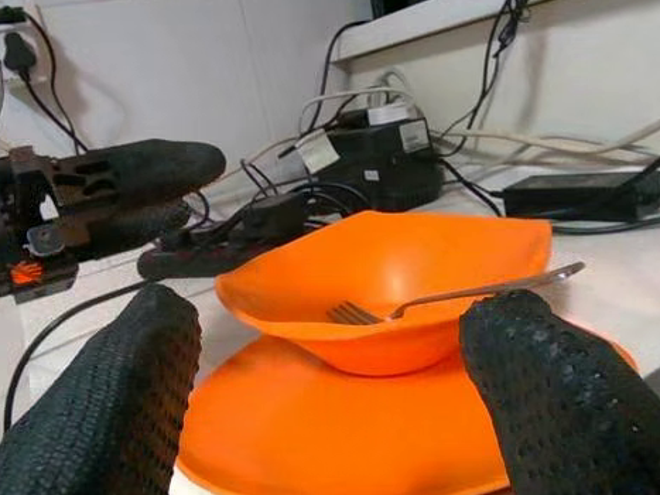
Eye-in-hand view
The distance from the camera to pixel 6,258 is 8.9 inches.
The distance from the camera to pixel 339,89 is 35.2 inches.
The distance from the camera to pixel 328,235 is 16.9 inches.
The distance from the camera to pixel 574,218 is 21.3 inches.
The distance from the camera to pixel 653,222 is 19.1 inches.
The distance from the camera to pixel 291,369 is 13.6 inches.
